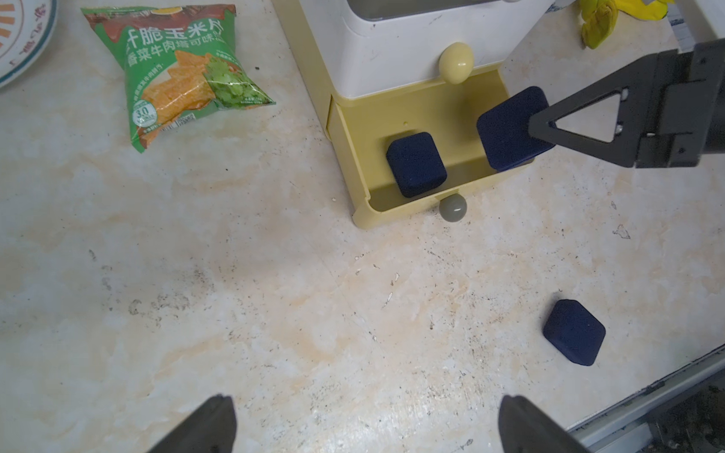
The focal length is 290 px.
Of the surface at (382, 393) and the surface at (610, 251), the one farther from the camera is the surface at (610, 251).
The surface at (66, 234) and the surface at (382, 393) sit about 31.6 centimetres from each other.
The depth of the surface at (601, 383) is 34.1 centimetres.
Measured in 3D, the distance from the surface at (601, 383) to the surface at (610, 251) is 16.0 centimetres.
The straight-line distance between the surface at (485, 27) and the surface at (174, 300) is 34.6 centimetres.
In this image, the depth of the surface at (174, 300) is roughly 25.2 centimetres.
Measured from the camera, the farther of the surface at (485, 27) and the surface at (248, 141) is the surface at (248, 141).
